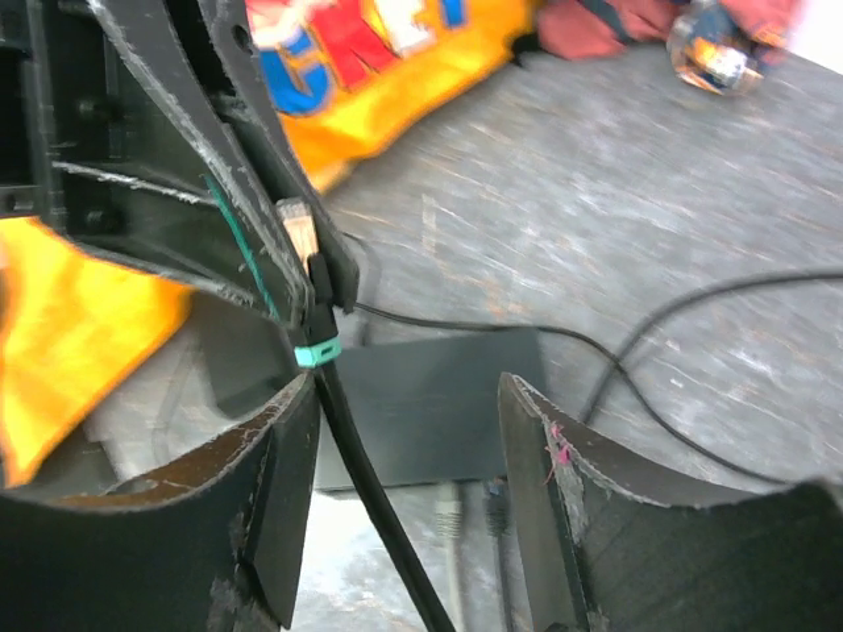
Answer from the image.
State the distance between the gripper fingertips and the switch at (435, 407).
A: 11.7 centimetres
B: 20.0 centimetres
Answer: B
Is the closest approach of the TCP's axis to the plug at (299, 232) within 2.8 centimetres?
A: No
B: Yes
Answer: A
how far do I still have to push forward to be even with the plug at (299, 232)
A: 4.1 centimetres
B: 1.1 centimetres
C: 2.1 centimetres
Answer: C
